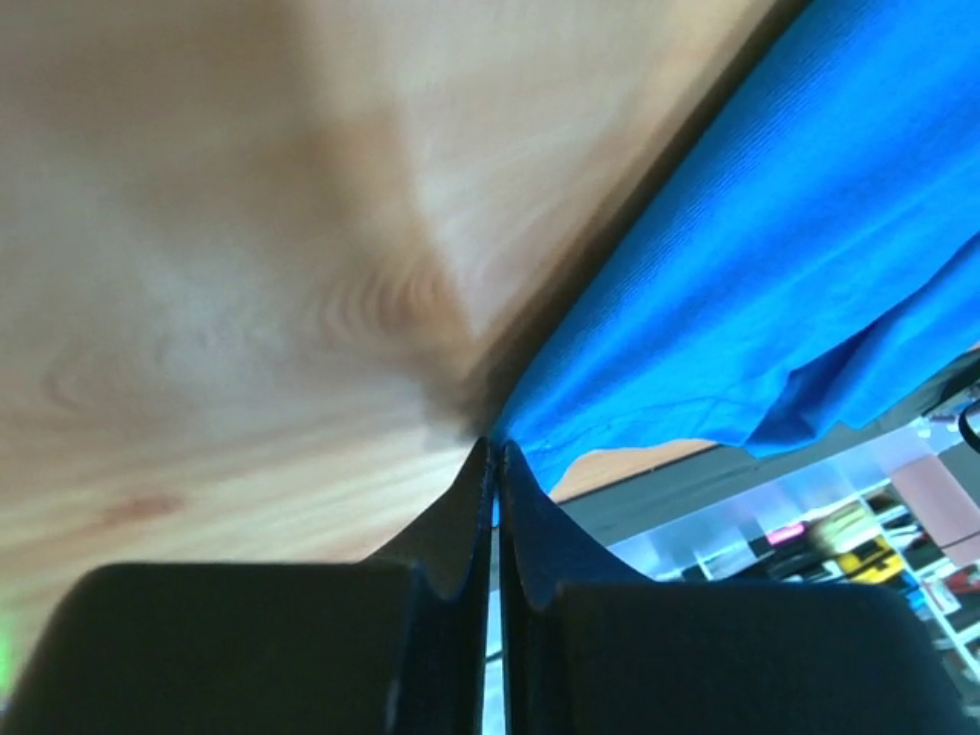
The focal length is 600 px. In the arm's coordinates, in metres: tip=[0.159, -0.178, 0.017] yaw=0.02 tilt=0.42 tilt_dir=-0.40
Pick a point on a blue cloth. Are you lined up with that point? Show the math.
Blue cloth: pixel (793, 282)
Going straight down, the gripper lands at: (478, 414)
Gap right in the picture ≈ 0.072 m
Gap up in the picture ≈ 0.036 m
Picture right, in the arm's axes = (cos(yaw), sin(yaw)) = (cos(0.02), sin(0.02)) = (1.000, 0.020)
Picture up, in the arm's axes = (-sin(yaw), cos(yaw)) = (-0.020, 1.000)
Move = gap right * picture right + gap up * picture up = 0.072 * (1.000, 0.020) + 0.036 * (-0.020, 1.000) = (0.071, 0.037) m
Target = tip + move = (0.159, -0.178) + (0.071, 0.037) = (0.230, -0.141) m
Distance to move = sqrt(0.071^2 + 0.037^2) = 0.080 m
Lined up (within 0.02 m)? 0.080 >= 0.02, so no
